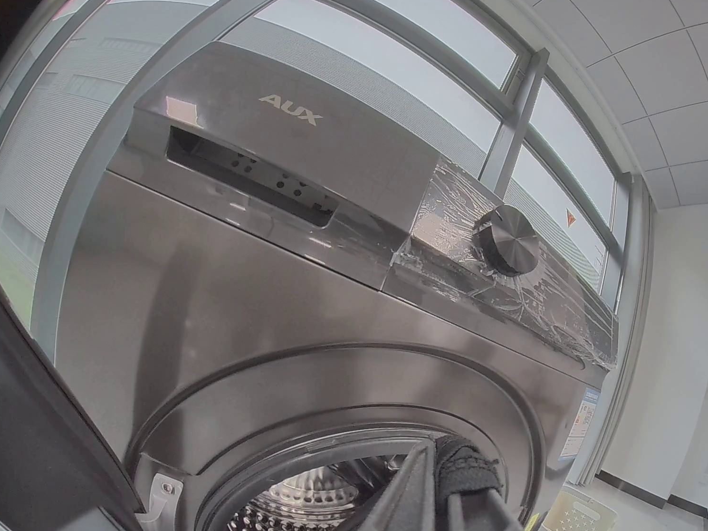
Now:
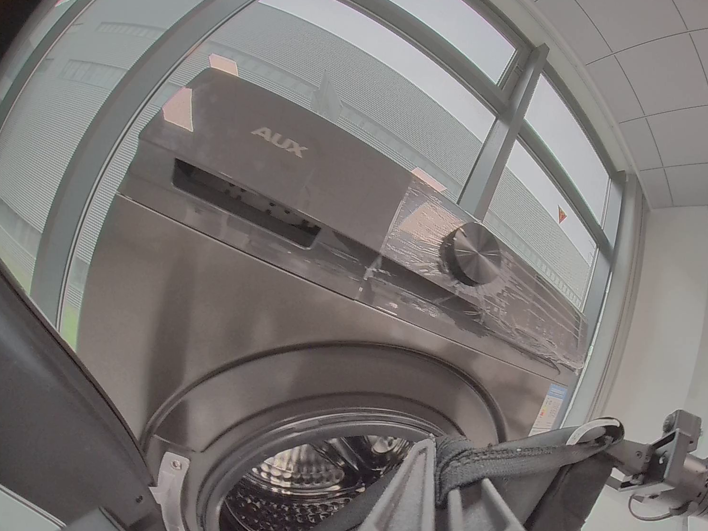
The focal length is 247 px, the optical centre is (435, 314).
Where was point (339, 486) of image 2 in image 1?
[352, 504]
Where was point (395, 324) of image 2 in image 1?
[425, 321]
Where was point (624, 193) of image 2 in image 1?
[631, 195]
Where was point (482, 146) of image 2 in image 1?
[489, 151]
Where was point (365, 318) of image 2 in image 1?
[391, 313]
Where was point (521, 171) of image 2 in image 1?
[524, 180]
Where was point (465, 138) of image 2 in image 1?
[468, 149]
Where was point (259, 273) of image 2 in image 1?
[263, 257]
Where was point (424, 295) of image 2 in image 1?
[458, 286]
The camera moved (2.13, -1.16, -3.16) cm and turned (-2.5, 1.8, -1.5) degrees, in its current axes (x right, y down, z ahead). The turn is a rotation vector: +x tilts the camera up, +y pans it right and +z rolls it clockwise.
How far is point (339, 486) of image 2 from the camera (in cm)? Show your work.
In image 1: (352, 504)
Lens distortion: too large to triangulate
Depth: about 50.5 cm
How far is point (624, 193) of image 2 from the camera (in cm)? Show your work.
In image 1: (631, 195)
Lens distortion: too large to triangulate
Depth: about 189.5 cm
